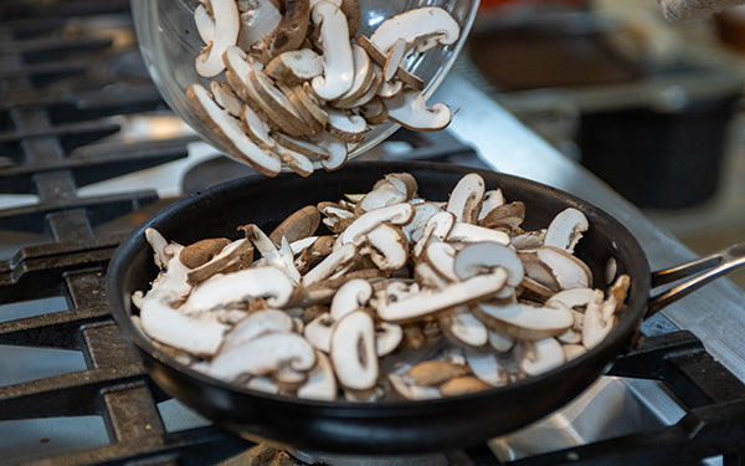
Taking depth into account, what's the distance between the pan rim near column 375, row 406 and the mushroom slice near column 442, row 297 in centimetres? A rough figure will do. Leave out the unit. 8
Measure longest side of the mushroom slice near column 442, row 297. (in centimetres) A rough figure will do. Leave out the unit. 6
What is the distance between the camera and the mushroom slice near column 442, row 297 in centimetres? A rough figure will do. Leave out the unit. 62
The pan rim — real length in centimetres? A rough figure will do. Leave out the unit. 25
